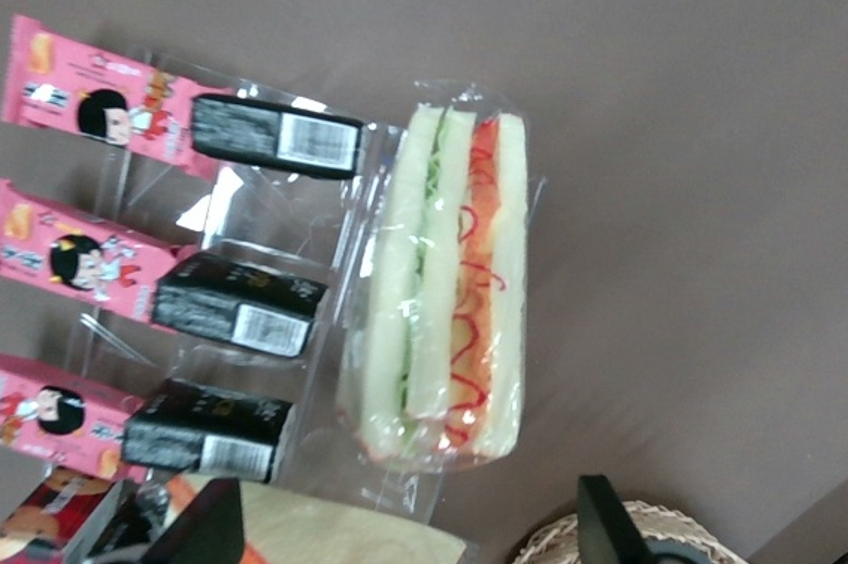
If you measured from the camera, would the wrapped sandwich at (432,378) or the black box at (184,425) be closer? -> wrapped sandwich
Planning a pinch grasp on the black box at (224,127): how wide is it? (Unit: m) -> 0.027
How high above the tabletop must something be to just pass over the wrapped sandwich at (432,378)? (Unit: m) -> 0.256
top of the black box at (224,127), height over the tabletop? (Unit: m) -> 0.145
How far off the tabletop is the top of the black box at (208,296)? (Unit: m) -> 0.145
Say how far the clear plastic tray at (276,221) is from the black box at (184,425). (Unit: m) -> 0.162
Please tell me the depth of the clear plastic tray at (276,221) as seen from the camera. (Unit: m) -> 0.397
